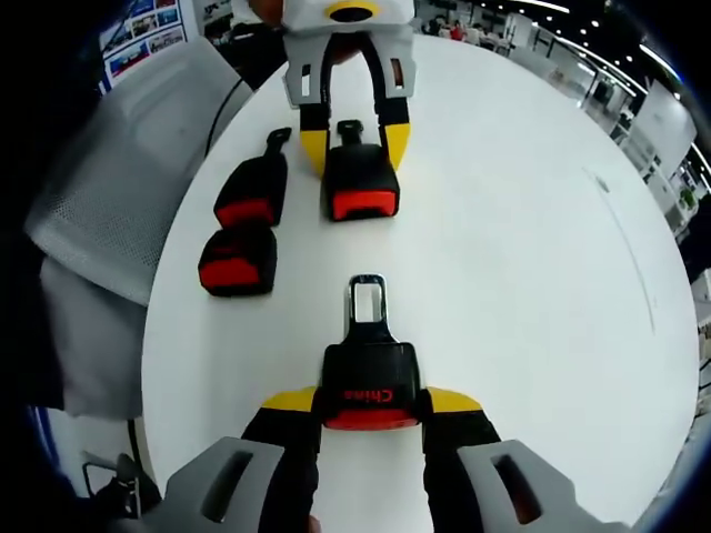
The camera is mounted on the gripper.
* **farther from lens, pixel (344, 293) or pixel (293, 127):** Pixel (293, 127).
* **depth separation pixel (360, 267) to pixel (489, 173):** 4.6 cm.
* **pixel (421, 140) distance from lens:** 23.0 cm.
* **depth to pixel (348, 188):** 15.5 cm.
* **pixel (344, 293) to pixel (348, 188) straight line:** 7.2 cm.
